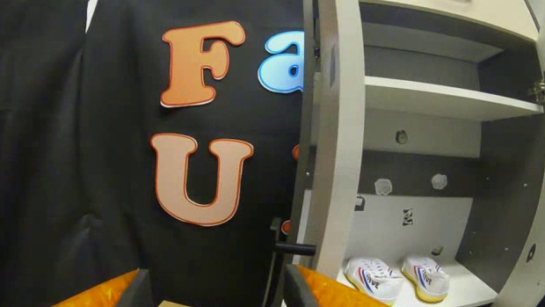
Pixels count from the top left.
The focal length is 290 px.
Distance (point column 32, row 69, point column 7, row 255) (meters) = 0.56
point column 7, row 255 z-depth (meters) = 0.41
real distance point column 257, row 165 to point column 324, row 288 (meters) = 0.69
estimated depth of point column 324, row 288 (meters) = 0.12
farther from viewpoint point column 118, row 259 vs point column 32, row 69 = point column 118, row 259
camera-to-point column 65, row 76 distance (meters) = 0.65
